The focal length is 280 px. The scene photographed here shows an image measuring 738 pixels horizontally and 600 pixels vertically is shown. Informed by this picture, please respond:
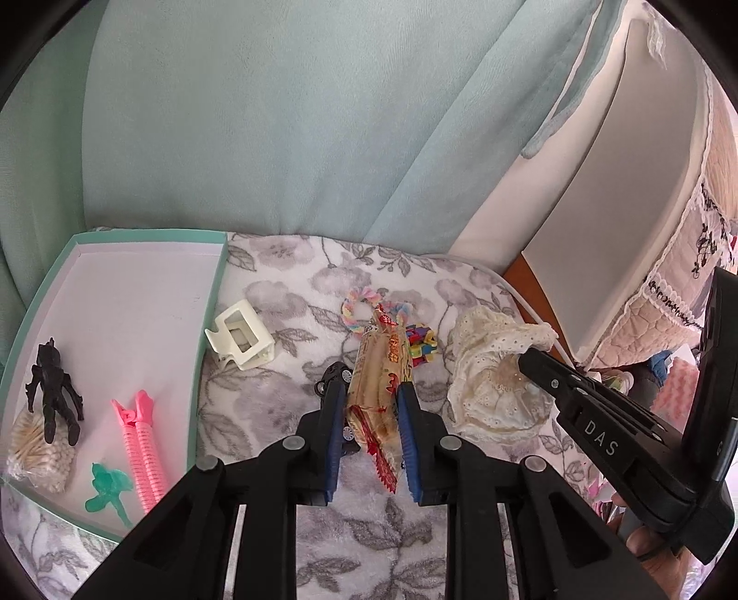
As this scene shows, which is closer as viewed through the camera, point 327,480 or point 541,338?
point 327,480

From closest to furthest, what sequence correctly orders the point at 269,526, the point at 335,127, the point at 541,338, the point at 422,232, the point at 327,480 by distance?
the point at 269,526
the point at 327,480
the point at 541,338
the point at 335,127
the point at 422,232

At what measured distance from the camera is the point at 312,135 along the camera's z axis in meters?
0.234

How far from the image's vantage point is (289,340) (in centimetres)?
25.6

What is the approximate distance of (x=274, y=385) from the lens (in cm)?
22.5

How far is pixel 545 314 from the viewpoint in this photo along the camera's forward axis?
1.128 feet

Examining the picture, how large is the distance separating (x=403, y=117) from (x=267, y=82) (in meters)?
0.134

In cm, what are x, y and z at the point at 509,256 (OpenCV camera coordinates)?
(23.6, -9.2, 41.9)

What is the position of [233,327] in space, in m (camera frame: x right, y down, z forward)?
(-0.111, 0.012, 0.221)

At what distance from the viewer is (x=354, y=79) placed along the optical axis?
191mm

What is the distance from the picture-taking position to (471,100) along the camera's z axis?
208 millimetres

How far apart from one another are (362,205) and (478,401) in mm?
245

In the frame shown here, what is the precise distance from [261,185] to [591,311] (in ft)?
1.360

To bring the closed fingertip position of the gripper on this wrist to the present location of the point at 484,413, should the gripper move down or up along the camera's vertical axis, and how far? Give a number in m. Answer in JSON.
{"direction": "down", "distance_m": 0.036}

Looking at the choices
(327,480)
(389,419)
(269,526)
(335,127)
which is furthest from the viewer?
(335,127)

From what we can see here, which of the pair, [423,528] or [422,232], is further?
[422,232]

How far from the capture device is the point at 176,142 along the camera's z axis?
196mm

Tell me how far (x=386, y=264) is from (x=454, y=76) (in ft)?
0.785

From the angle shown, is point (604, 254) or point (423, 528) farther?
point (604, 254)

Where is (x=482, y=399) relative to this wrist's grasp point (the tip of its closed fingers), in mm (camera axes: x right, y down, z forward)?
(81, 26, 49)

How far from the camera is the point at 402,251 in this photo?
0.383 metres

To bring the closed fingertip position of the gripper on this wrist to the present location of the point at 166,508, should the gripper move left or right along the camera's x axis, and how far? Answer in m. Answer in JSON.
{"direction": "left", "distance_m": 0.049}

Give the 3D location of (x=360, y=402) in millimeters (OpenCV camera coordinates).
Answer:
(-2, 38, 117)

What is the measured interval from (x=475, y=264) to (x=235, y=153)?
1.158 ft

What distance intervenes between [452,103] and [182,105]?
0.261m

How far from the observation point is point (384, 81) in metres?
0.196

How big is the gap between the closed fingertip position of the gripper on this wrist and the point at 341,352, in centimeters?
13.6
